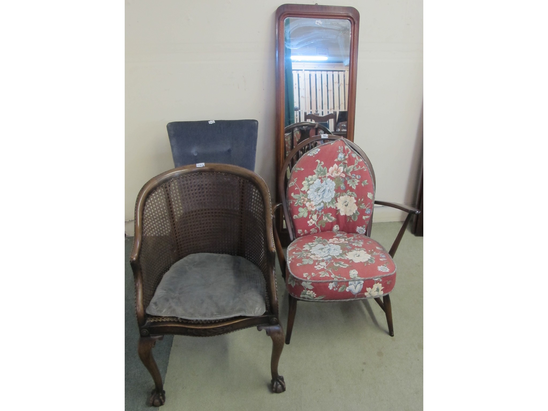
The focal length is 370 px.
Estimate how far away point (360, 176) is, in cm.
167.9
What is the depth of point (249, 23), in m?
1.936
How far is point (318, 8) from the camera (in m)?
1.919
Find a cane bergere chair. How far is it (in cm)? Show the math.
Location: (204, 260)
Edge pixels: (163, 403), (206, 163)
Span in the image = sqrt((206 - 163)**2 + (403 - 163)**2) = 244 px
Actual span ~ 93.2 cm
Depth = focal length * actual span / span in the image = 370 * 93.2 / 244 = 141.3 cm
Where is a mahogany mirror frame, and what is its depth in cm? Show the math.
Location: (281, 76)
Edge pixels: (282, 243), (325, 6)
Span in the image = sqrt((325 - 282)**2 + (243 - 6)**2) = 241 px
Actual span ~ 128.5 cm
Depth = focal length * actual span / span in the image = 370 * 128.5 / 241 = 197.3 cm
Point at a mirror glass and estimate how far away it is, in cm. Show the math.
Location: (316, 71)
Edge pixels: (315, 18), (318, 121)
Span in the image = sqrt((318 - 315)**2 + (121 - 18)**2) = 103 px
Actual span ~ 56.8 cm
Depth = focal length * actual span / span in the image = 370 * 56.8 / 103 = 204.0 cm
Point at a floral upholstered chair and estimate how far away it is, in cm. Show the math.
Location: (333, 227)
Edge pixels: (320, 137), (343, 300)
Span in the image = sqrt((343 - 320)**2 + (300 - 137)**2) = 165 px
Actual span ~ 75.0 cm
Depth = focal length * actual span / span in the image = 370 * 75.0 / 165 = 168.2 cm
